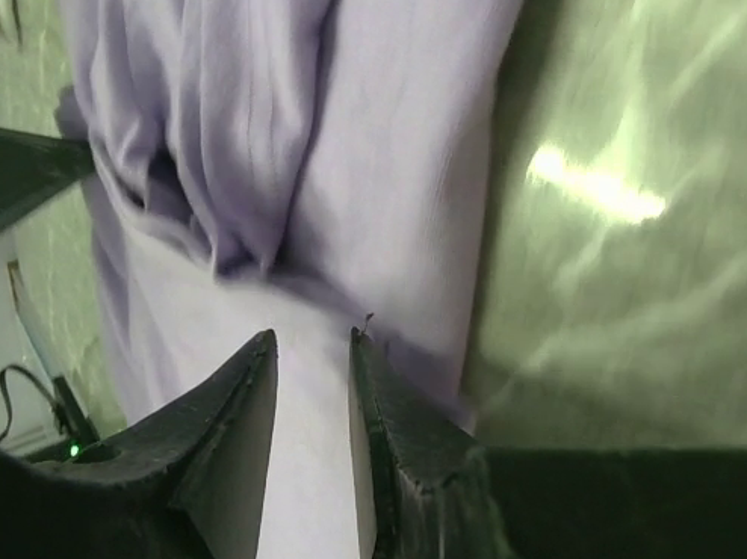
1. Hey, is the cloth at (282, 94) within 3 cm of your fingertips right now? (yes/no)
No
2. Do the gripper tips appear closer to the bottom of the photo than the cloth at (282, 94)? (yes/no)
Yes
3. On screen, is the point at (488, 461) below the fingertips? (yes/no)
Yes
